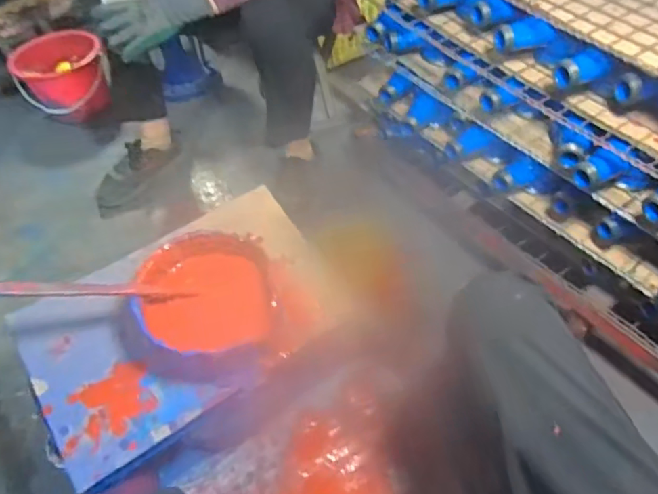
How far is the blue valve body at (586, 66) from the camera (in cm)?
72.3
